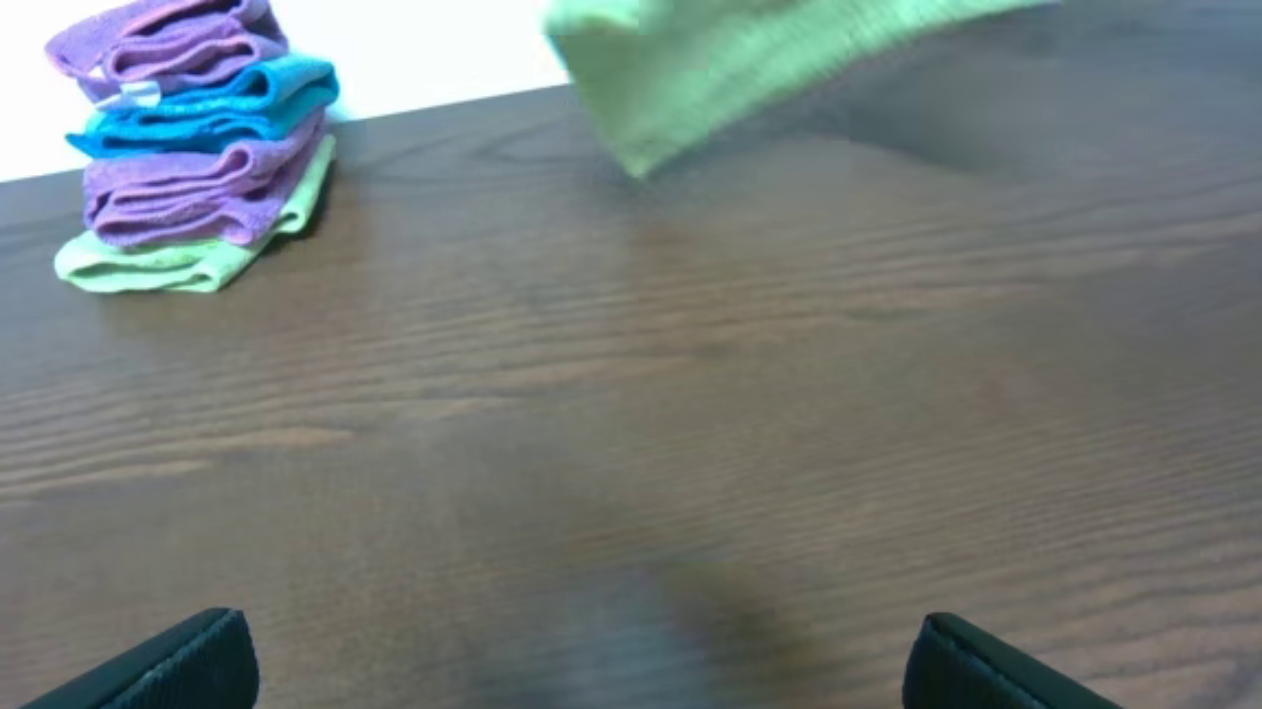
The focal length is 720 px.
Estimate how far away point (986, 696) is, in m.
0.077
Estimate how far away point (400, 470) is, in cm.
30.1
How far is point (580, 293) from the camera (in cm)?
38.0
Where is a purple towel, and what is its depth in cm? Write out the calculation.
Location: (165, 196)
Edge pixels: (86, 220), (300, 174)
Apparent span = sqrt((300 - 86)**2 + (220 - 174)**2) = 219 px
Real span ~ 12.1 cm
Distance from the camera = focal length * real span / apparent span = 720 * 12.1 / 219 = 39.8 cm
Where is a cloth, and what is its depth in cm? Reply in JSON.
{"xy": [196, 264], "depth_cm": 40.9}
